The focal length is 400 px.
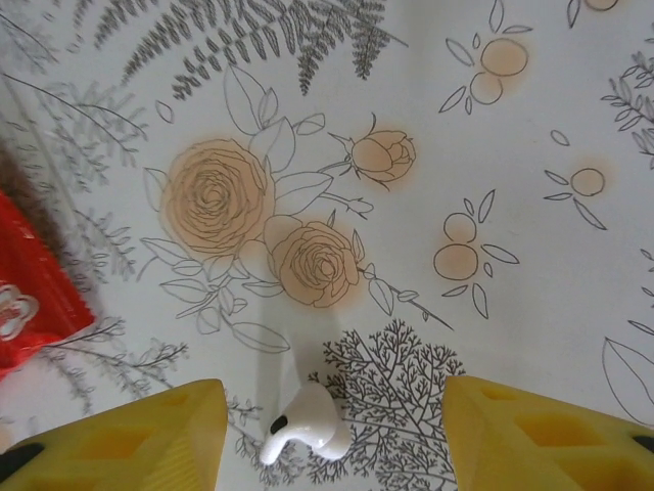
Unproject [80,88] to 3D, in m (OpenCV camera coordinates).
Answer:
(-0.092, -0.058, 0.146)

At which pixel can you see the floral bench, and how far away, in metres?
(531,174), 0.114 metres

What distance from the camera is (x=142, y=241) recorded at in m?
0.140

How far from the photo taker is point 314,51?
0.419 ft

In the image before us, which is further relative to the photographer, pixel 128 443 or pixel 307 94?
pixel 307 94

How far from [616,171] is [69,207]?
18.0 cm

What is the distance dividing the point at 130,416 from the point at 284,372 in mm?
62

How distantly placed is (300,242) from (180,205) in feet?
0.148

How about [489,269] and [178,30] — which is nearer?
[489,269]

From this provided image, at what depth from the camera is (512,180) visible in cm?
11.6

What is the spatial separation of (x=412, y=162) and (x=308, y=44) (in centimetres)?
5.1

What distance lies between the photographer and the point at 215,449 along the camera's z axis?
0.283ft

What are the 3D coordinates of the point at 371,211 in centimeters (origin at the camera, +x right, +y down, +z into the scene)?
(1.3, -1.0, 12.4)

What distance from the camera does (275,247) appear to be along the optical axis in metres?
0.130

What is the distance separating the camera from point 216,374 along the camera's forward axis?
0.134m

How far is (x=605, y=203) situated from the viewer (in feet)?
0.363

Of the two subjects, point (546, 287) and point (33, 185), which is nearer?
point (546, 287)

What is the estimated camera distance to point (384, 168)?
4.84 inches
